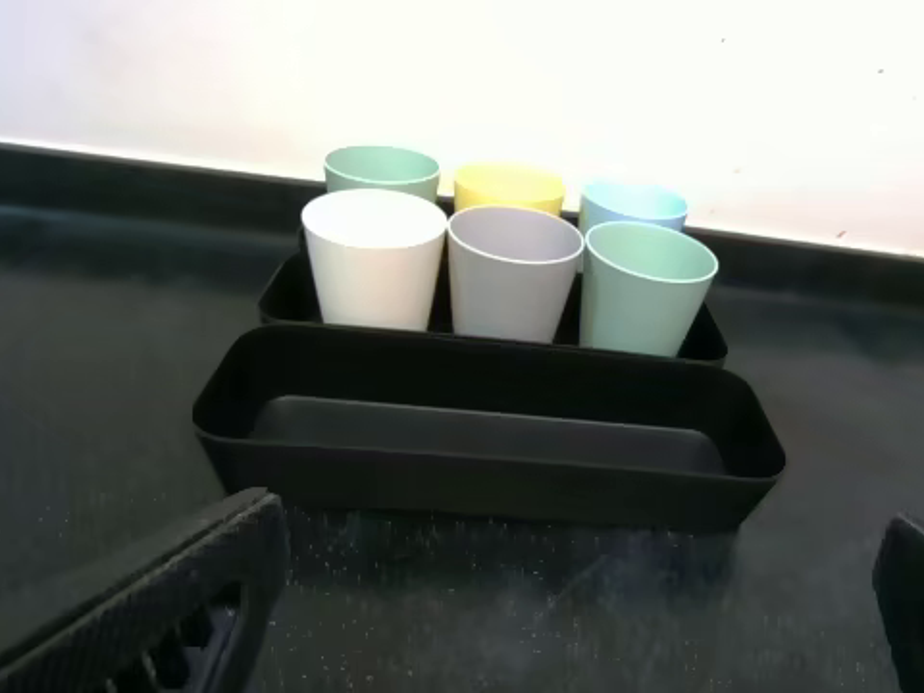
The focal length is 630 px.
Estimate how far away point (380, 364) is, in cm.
33.9
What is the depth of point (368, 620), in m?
0.244
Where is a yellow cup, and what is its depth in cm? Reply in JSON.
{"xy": [491, 183], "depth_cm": 46.7}
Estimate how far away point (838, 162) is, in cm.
54.6
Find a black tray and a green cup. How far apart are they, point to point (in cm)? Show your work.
Black tray: at (384, 420), depth ≈ 34.0 cm
Green cup: at (624, 285), depth ≈ 35.9 cm
Gap in the image plane ≈ 15.3 cm
Depth gap = 35.9 − 34.0 = 1.9 cm
Total distance = √(gap in the image plane² + depth gap²) = √(15.3² + 1.9²) = 15.4 cm
